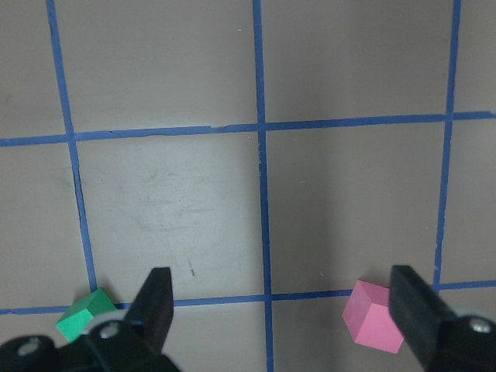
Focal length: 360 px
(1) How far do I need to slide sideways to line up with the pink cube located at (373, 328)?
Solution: 0.133 m right.
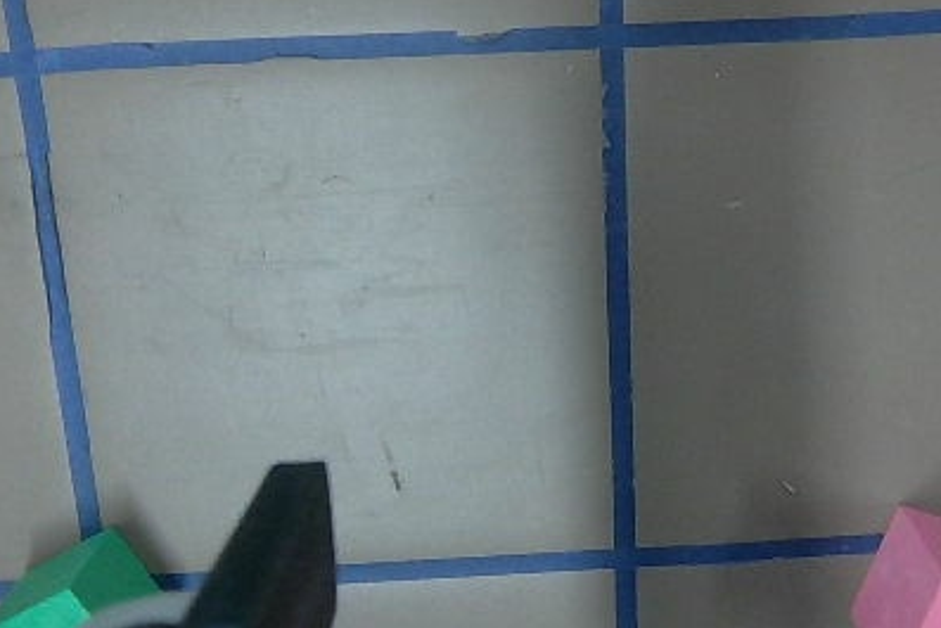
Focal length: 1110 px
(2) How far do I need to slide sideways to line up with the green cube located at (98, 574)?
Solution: 0.224 m left.
